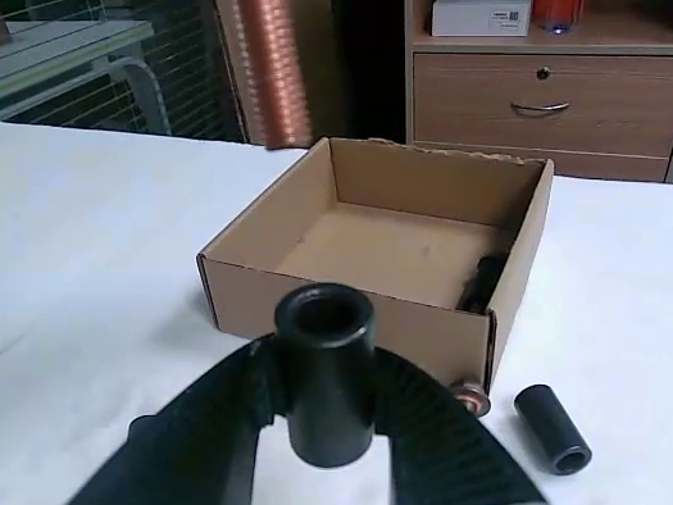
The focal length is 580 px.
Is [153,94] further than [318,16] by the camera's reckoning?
No

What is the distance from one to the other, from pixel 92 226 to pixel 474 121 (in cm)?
91.4

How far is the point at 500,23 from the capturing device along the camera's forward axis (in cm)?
112.1

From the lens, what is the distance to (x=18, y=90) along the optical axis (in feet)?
2.86

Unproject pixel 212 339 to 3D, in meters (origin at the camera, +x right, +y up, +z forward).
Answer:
(-0.068, -0.048, 0.318)

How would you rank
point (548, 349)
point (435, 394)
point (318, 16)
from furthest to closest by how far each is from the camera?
point (318, 16) > point (548, 349) > point (435, 394)

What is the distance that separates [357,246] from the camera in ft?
1.24

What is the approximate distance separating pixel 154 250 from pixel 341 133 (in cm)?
124.9

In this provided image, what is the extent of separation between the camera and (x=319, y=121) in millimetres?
1467

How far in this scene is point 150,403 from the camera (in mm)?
282

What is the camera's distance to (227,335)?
320 mm

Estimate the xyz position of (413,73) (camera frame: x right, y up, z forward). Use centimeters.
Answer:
(15.5, 35.9, 117.4)

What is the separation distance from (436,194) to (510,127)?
33.52 inches

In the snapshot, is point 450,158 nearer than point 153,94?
Yes

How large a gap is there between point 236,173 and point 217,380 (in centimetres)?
39.6

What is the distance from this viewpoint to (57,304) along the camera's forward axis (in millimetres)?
357

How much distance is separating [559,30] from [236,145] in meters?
0.85

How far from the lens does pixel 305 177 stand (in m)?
0.38

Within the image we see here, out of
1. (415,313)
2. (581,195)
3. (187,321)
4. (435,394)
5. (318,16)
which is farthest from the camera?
(318,16)

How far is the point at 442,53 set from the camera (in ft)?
3.71

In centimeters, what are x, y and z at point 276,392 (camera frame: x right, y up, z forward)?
(-1.3, -3.0, 12.4)

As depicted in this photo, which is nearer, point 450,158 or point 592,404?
point 592,404

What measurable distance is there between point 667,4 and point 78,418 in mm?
1350
